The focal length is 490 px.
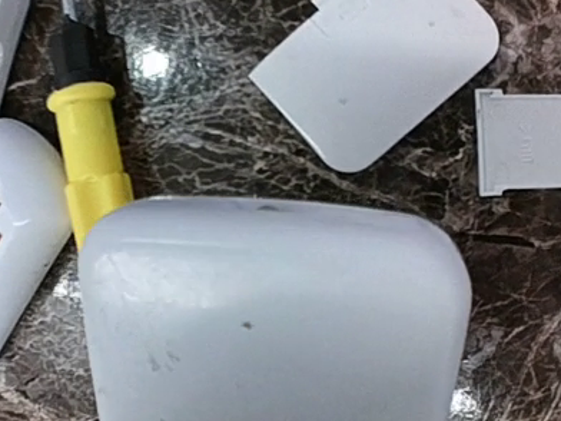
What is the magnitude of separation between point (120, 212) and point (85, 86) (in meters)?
0.072

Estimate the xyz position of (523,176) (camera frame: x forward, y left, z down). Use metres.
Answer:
(0.114, -0.062, -0.009)

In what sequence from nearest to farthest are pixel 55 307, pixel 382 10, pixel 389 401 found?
pixel 389 401 → pixel 382 10 → pixel 55 307

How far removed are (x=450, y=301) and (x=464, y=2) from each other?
0.267 ft

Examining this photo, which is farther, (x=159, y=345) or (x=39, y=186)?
(x=39, y=186)

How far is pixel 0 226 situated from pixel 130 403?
0.088 metres

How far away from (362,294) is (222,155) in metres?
0.083

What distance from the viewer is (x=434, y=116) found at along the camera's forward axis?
4.66 inches

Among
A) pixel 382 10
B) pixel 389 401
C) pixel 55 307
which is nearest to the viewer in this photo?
pixel 389 401

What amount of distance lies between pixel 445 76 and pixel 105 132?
0.087 meters

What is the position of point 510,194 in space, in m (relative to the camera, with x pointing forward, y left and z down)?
(0.117, -0.059, -0.004)

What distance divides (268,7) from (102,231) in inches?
3.38

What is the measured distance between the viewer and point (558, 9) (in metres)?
0.108

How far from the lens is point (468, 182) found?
0.119 meters

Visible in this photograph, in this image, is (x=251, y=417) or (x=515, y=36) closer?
(x=251, y=417)

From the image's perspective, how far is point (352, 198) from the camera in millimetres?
125

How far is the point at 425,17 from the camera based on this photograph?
106mm

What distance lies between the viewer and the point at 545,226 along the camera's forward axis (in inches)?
4.55

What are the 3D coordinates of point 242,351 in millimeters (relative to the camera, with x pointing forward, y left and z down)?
(59, 5, 17)

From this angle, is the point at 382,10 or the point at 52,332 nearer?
the point at 382,10

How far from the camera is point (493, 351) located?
0.122 metres

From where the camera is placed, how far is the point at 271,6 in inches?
4.81

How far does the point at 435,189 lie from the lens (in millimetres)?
120
